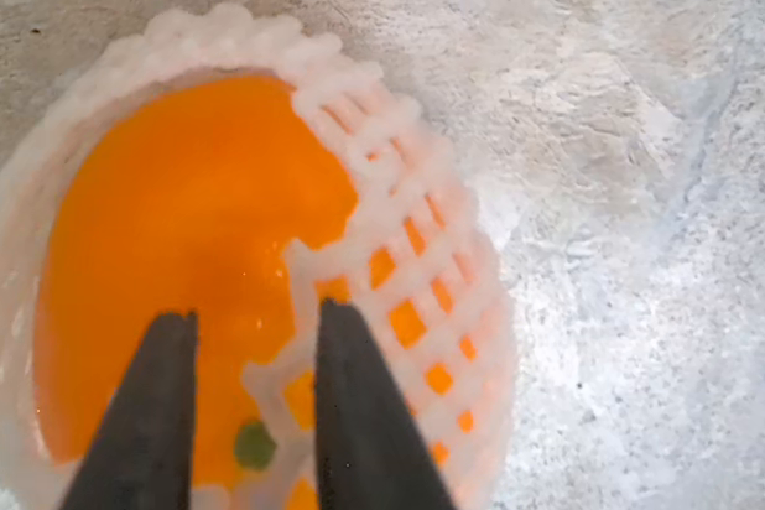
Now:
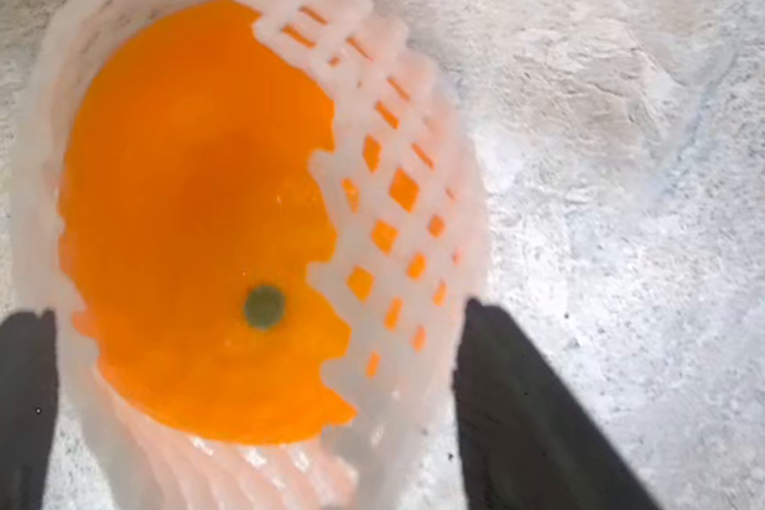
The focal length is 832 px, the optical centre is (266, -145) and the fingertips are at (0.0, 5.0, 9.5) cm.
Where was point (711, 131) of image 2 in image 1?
[717, 167]
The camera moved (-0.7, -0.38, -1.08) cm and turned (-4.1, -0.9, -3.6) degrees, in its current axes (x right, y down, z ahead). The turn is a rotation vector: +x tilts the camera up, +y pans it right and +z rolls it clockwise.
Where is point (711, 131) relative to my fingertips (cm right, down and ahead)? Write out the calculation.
Match in image 1: (717, 167)
Lens distortion: small
With the camera's turn undone = (717, 167) rotated by (4.1, 0.9, 3.6) degrees = (704, 130)
Parallax in x = 704 - 711 = -7 px, too small to triangulate
Depth: about 18.9 cm
Right of the camera: about 10.1 cm
Down from the camera: about 5.9 cm
From the fingertips = (right, down, depth) - fingertips = (10.1, 5.9, 18.9) - (0.0, 5.0, 9.5) = (10.1, 0.9, 9.4) cm
Between the fingers? no
